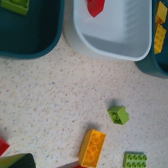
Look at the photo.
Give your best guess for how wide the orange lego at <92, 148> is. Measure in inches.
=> Approx. 1.5 in
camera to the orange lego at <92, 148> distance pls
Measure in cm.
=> Approx. 29.7 cm
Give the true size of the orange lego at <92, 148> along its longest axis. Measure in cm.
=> Approx. 6.5 cm
